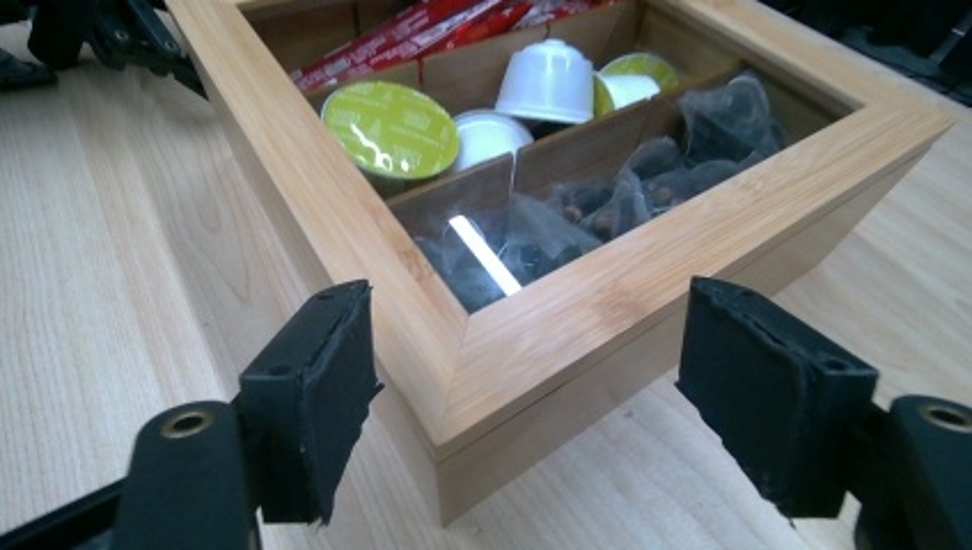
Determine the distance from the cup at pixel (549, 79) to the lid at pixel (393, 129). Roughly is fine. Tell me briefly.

It comes to 3 in.

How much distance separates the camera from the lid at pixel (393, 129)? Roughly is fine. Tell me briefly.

The depth is 7 in.

